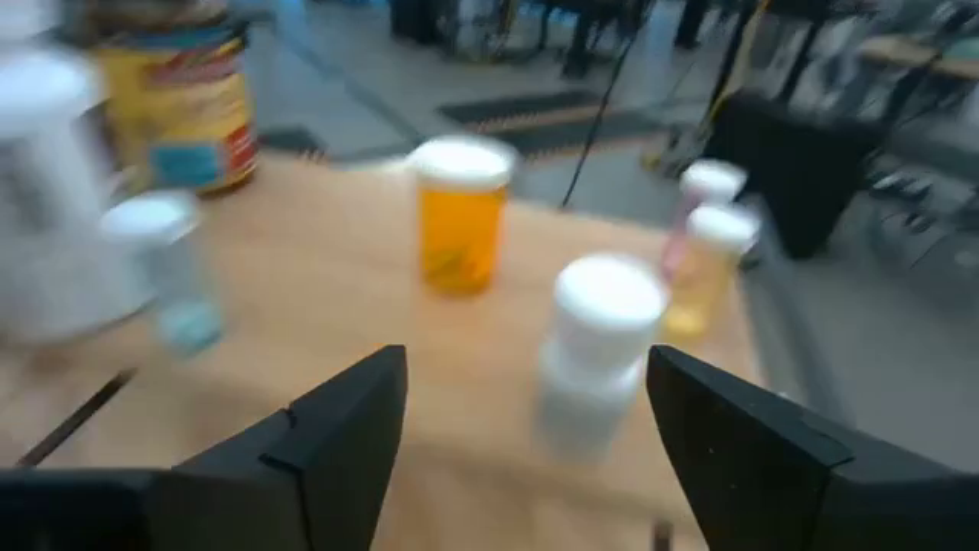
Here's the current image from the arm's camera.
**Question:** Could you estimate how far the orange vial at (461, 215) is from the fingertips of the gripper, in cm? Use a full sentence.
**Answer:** The distance from the fingertips to the orange vial at (461, 215) is 12 cm.

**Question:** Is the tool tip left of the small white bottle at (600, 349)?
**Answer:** yes

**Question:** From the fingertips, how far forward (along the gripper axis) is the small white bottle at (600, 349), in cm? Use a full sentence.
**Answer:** The along-axis distance from the fingertips to the small white bottle at (600, 349) works out to 4 cm.

